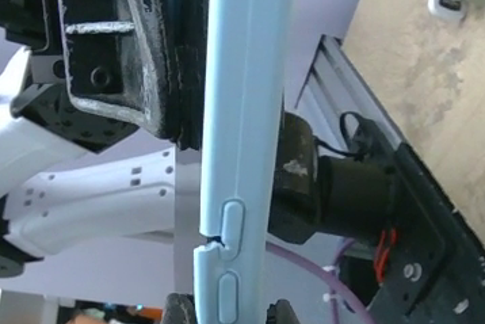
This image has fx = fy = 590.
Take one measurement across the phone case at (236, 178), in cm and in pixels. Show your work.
True span ≈ 1.1 cm
Edges: (202, 176), (272, 181)
Span in pixels = √((272 - 202)² + (181 - 176)²) = 70 px
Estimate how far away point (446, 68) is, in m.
0.448
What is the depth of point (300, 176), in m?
0.419
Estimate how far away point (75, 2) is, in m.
0.178
